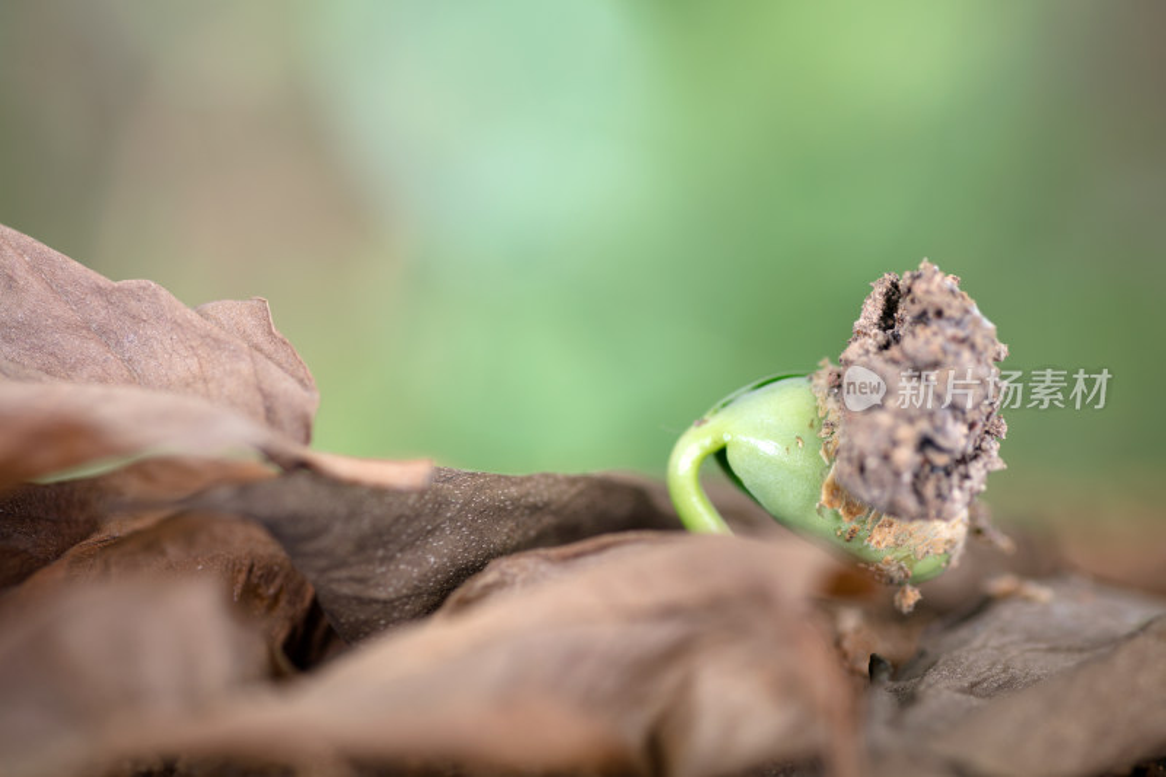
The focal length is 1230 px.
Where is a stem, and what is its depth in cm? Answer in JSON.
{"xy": [691, 477], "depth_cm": 9.1}
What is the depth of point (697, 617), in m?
0.07
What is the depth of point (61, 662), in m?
0.06
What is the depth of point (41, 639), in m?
0.06
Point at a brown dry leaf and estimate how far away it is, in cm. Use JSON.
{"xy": [426, 531], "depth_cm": 8.2}
